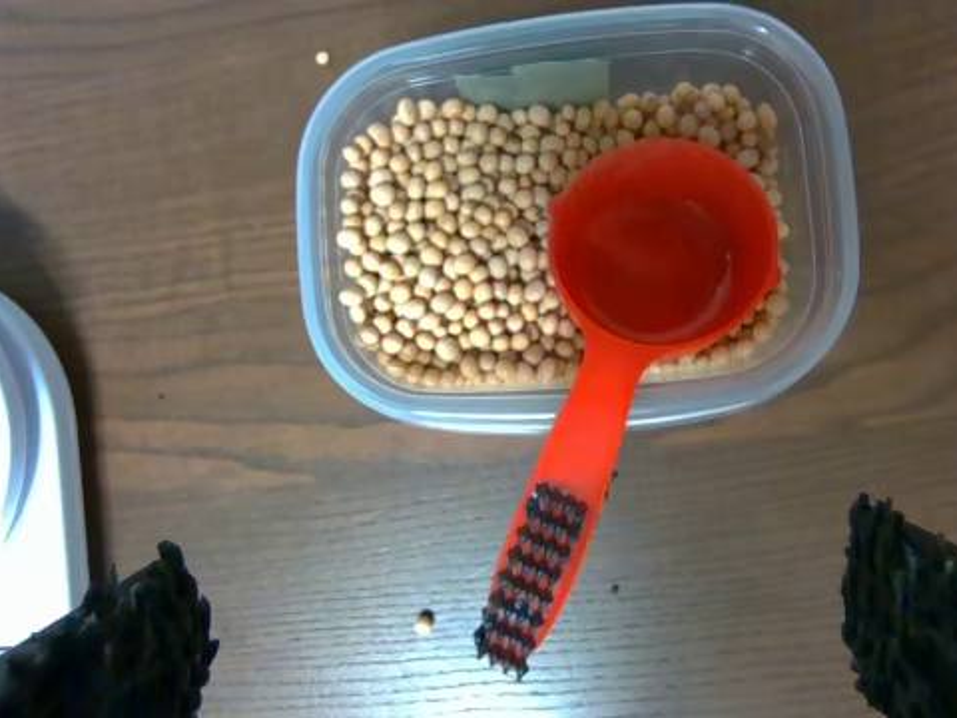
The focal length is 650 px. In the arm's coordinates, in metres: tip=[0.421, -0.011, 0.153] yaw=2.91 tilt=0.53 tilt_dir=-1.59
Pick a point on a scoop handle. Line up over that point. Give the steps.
Scoop handle: pixel (557, 507)
Spot straight below the gripper: (537, 510)
Gap right in the picture ≈ 0.005 m
Gap up in the picture ≈ 0.001 m
Picture right, in the arm's axes = (cos(yaw), sin(yaw)) = (cos(2.91), sin(2.91)) = (-0.973, 0.230)
Picture up, in the arm's axes = (-sin(yaw), cos(yaw)) = (-0.230, -0.973)
Move = gap right * picture right + gap up * picture up = 0.005 * (-0.973, 0.230) + 0.001 * (-0.230, -0.973) = (-0.005, 0.000) m
Target = tip + move = (0.421, -0.011) + (-0.005, 0.000) = (0.416, -0.011) m
Distance to move = sqrt((-0.005)^2 + 0.000^2) = 0.005 m
Lined up before moving (within 0.02 m)? 0.005 < 0.02, so yes
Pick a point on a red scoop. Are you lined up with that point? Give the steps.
Red scoop: pixel (637, 300)
Spot straight below the gripper: (537, 510)
Gap right in the picture ≈ 0.028 m
Gap up in the picture ≈ 0.060 m
Picture right, in the arm's axes = (cos(yaw), sin(yaw)) = (cos(2.91), sin(2.91)) = (-0.973, 0.230)
Picture up, in the arm's axes = (-sin(yaw), cos(yaw)) = (-0.230, -0.973)
Move = gap right * picture right + gap up * picture up = 0.028 * (-0.973, 0.230) + 0.060 * (-0.230, -0.973) = (-0.041, -0.052) m
Target = tip + move = (0.421, -0.011) + (-0.041, -0.052) = (0.380, -0.063) m
Distance to move = sqrt((-0.041)^2 + (-0.052)^2) = 0.066 m
Lined up (within 0.02 m)? 0.066 >= 0.02, so no
